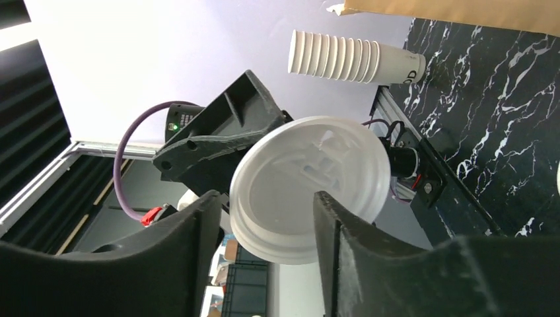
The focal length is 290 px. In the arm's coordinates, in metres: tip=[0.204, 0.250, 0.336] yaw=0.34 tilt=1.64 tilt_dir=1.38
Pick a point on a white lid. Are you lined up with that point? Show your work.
White lid: pixel (321, 154)
Where the gripper would land if lowered vertically: (265, 195)
Gap right in the image ≈ 0.019 m
Gap up in the image ≈ 0.021 m
Image right, in the arm's axes = (cos(yaw), sin(yaw)) = (cos(0.34), sin(0.34)) = (0.943, 0.333)
Image up, in the arm's axes = (-sin(yaw), cos(yaw)) = (-0.333, 0.943)
Move = gap right × image right + gap up × image up = 0.019 × (0.943, 0.333) + 0.021 × (-0.333, 0.943) = (0.011, 0.026) m
Target = tip + move = (0.204, 0.250) + (0.011, 0.026) = (0.215, 0.276) m
Distance to move = √(0.011² + 0.026²) = 0.028 m
Lined up (within 0.02 m)? 0.028 ≥ 0.02, so no
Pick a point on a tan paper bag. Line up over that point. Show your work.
Tan paper bag: pixel (531, 16)
Where the gripper would land if lowered vertically: (265, 195)
Gap right in the image ≈ 0.129 m
Gap up in the image ≈ 0.125 m
Image right, in the arm's axes = (cos(yaw), sin(yaw)) = (cos(0.34), sin(0.34)) = (0.943, 0.333)
Image up, in the arm's axes = (-sin(yaw), cos(yaw)) = (-0.333, 0.943)
Move = gap right × image right + gap up × image up = 0.129 × (0.943, 0.333) + 0.125 × (-0.333, 0.943) = (0.080, 0.161) m
Target = tip + move = (0.204, 0.250) + (0.080, 0.161) = (0.284, 0.411) m
Distance to move = √(0.080² + 0.161²) = 0.180 m
Lined up already (within 0.02 m)? 0.180 ≥ 0.02, so no
